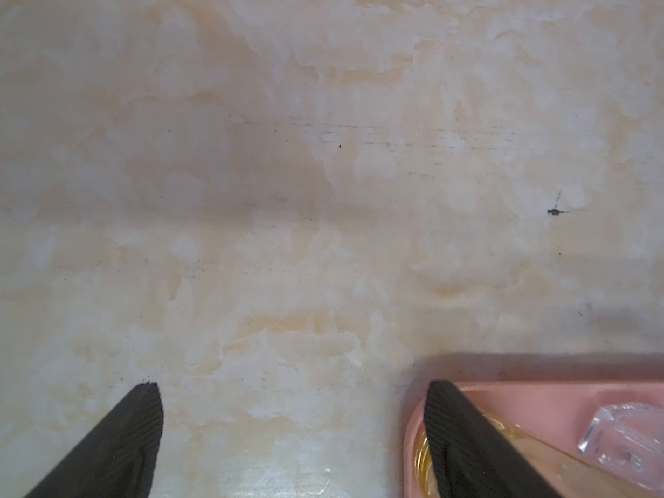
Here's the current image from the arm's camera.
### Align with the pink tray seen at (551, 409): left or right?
right

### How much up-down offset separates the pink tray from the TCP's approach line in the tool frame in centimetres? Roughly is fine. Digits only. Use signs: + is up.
-11

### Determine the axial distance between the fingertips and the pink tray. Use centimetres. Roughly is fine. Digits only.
7

